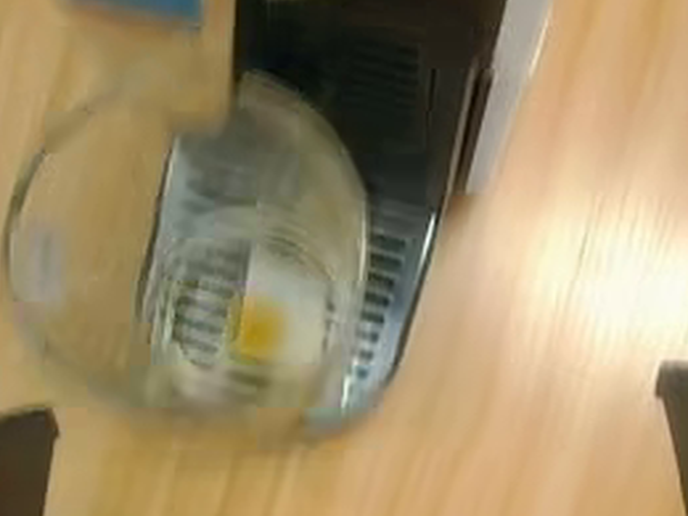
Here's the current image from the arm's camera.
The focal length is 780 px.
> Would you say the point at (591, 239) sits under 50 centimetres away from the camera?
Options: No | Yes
Yes
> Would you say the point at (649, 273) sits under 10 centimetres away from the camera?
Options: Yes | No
No
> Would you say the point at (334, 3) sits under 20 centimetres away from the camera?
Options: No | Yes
Yes
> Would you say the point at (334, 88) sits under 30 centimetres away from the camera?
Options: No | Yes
Yes
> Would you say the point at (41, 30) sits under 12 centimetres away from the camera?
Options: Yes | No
No
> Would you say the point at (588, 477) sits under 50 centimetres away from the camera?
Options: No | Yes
Yes
